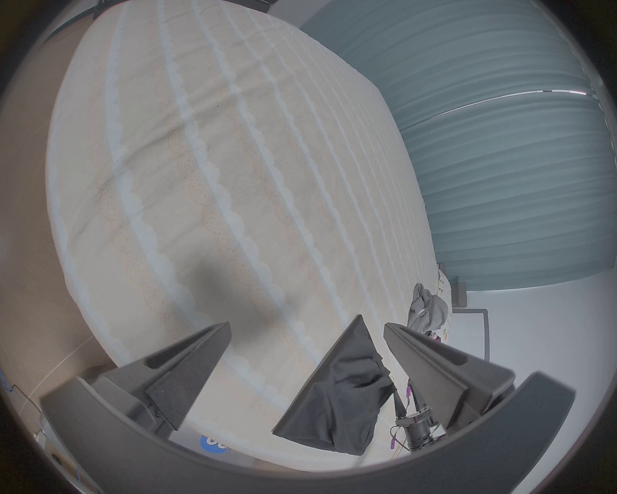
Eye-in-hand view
Query: Compute the depth of the spot at pixel (308, 346) in camera coordinates. Roughly is fine.
Result: In camera coordinates, the spot at pixel (308, 346) has a depth of 20 cm.
Query: Camera-wise, the spot at pixel (308, 280) or the spot at pixel (413, 156), which is closer?
Result: Between the spot at pixel (308, 280) and the spot at pixel (413, 156), the one closer to the camera is the spot at pixel (308, 280).
Query: Out of the spot at pixel (420, 301) and the spot at pixel (329, 324), which is closer in?
Result: Looking at the spot at pixel (420, 301) and the spot at pixel (329, 324), the camera sits closer to the spot at pixel (329, 324).
Query: what is distance of the spot at pixel (292, 164) to the camera
Roughly is fine.
Result: The camera is separated from the spot at pixel (292, 164) by 21 cm.
Query: What's the z-distance of the spot at pixel (451, 284) from the camera? Roughly is fine.
Result: The camera is separated from the spot at pixel (451, 284) by 139 cm.
